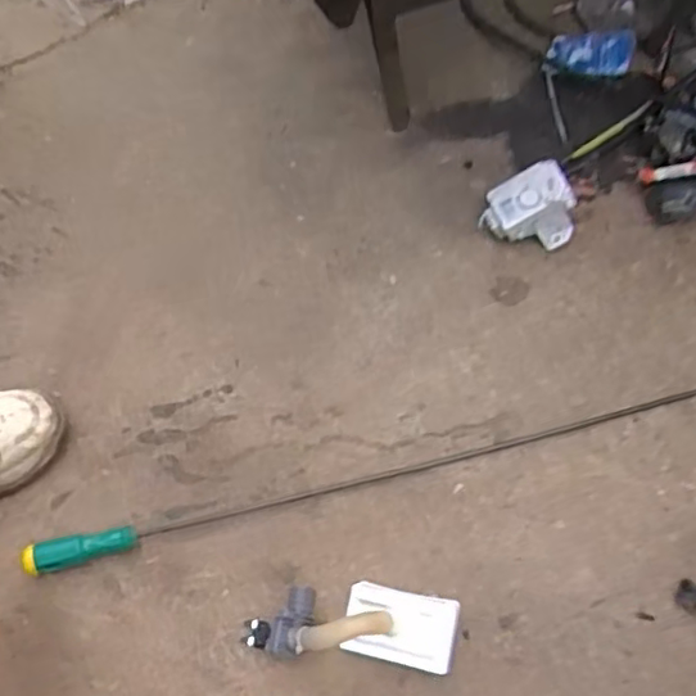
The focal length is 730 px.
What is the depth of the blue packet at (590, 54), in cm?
95.2
